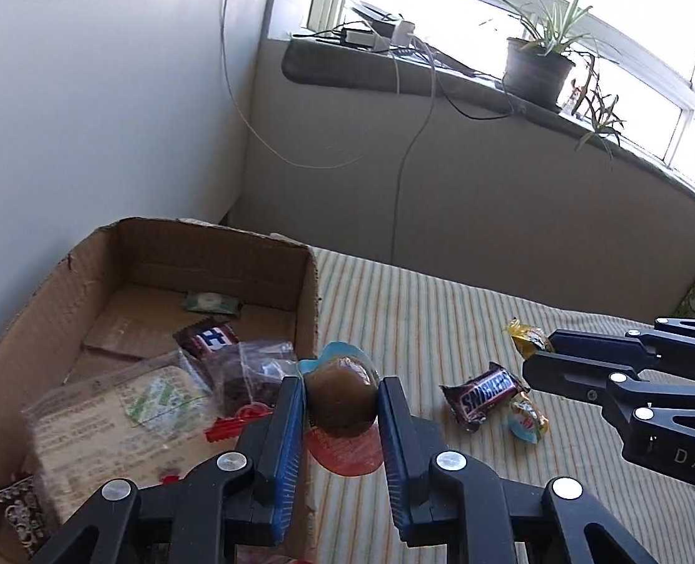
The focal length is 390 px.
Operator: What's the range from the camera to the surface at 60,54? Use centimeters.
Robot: 16.7 centimeters
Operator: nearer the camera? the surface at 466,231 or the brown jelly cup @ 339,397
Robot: The brown jelly cup @ 339,397
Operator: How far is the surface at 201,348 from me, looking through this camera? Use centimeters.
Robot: 22.6 centimeters
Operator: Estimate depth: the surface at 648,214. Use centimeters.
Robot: 65.5 centimeters
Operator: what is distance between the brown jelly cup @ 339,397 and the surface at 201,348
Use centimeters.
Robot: 14.4 centimeters
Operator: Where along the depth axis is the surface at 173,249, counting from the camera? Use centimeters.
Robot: 27.5 centimeters
